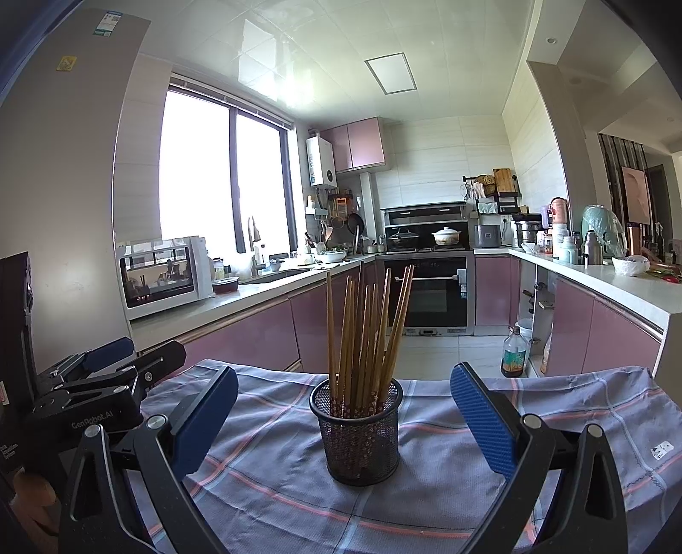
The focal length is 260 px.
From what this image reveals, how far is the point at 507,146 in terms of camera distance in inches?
80.88

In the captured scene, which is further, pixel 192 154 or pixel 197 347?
pixel 192 154

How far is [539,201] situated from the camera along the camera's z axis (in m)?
1.614

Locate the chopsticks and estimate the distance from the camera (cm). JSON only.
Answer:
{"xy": [367, 328], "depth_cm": 27.9}

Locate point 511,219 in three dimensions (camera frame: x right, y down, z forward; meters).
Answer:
(1.738, -0.782, 2.210)

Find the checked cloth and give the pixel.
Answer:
[554,409]

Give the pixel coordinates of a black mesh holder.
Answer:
(357, 431)

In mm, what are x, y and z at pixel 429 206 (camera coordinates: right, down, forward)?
(891, -910, 2490)

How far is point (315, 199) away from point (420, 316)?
150.6cm

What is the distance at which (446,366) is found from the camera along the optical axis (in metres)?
1.766

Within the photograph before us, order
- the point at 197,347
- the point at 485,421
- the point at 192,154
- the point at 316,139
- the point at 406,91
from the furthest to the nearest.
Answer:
1. the point at 316,139
2. the point at 406,91
3. the point at 192,154
4. the point at 197,347
5. the point at 485,421

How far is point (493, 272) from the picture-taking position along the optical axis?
1970 mm

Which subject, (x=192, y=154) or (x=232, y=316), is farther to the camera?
(x=192, y=154)

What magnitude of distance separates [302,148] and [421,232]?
145.1cm

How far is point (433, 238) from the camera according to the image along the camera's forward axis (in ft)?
7.834

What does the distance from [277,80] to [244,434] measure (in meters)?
2.231

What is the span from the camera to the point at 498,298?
6.564ft

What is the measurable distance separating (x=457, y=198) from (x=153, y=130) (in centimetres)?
269.0

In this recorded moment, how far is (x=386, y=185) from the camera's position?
2.702 metres

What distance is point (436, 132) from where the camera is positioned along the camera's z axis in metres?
2.325
